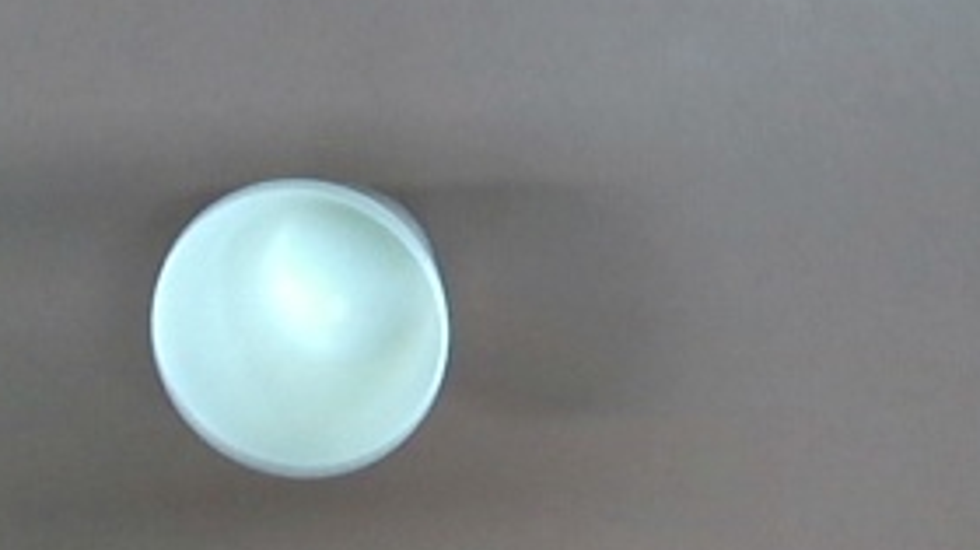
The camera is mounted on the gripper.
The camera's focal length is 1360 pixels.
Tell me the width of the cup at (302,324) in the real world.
It's about 7.7 cm across.
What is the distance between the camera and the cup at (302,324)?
Looks like 38.0 cm.
